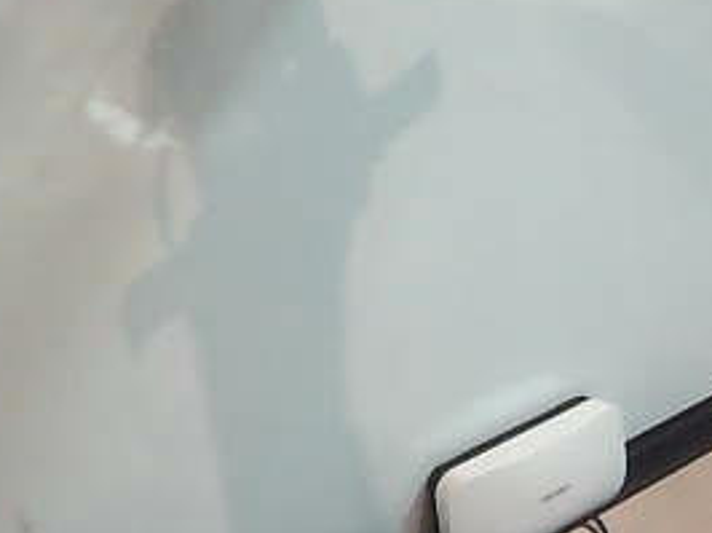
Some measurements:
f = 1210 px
Is point 84,362 or is point 616,212 the farther one from the camera? Answer in a sentence.
Point 616,212 is deeper.

Depth reading at point 493,483 (millimetres)? Answer in a sentence.
It's about 706 mm away.

Is distance camera to point 60,271 smaller than 820 mm? Reply YES or NO.
YES

What's the spatial distance between point 295,250 and point 493,483 (millimetres)? Tell me briefly.
Straight line: 189 mm.

